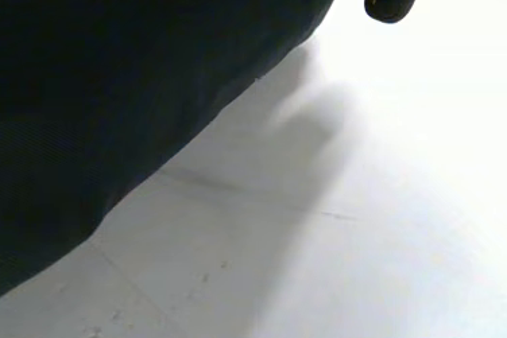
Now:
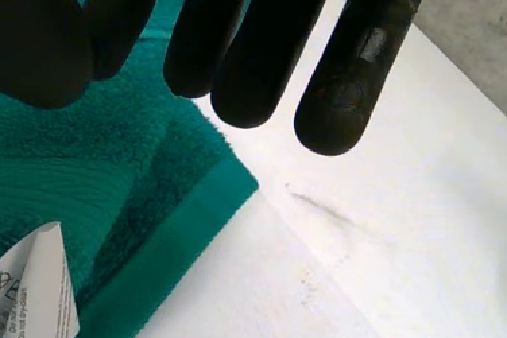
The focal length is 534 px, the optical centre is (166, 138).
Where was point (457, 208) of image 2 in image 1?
[476, 123]
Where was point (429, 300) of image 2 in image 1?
[421, 314]
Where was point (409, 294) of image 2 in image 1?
[373, 311]
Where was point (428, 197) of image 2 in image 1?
[419, 115]
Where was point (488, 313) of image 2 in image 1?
out of view
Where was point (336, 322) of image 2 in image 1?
out of view
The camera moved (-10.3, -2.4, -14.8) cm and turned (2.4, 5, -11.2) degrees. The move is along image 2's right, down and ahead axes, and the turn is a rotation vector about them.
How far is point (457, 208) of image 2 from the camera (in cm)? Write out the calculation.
Same point in image 1: (476, 123)
Lens distortion: small
Without the rotation = (476, 123) rotated by (-2.4, -5, 11.2) degrees = (412, 199)
Parallax in x = 412 - 457 = -45 px
Pixels from centre = 412 - 166 = 246 px
Depth = (focal length · move right - pixels from centre · move ahead) / parallax = (534 · (-10.3) - 246 · (-14.8)) / (-45) = (-5500.2 - (-3640.8)) / (-45) = -1859.4 / (-45) = 41.3 cm
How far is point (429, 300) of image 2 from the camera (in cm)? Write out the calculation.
Same point in image 1: (421, 314)
Lens distortion: small
Without the rotation = (421, 314) rotated by (-2.4, -5, 11.2) degrees = (330, 374)
Parallax in x = 330 - 429 = -99 px
Pixels from centre = 330 - 166 = 164 px
Depth = (focal length · move right - pixels from centre · move ahead) / parallax = (534 · (-10.3) - 164 · (-14.8)) / (-99) = (-5500.2 - (-2427.2)) / (-99) = -3073 / (-99) = 31.0 cm
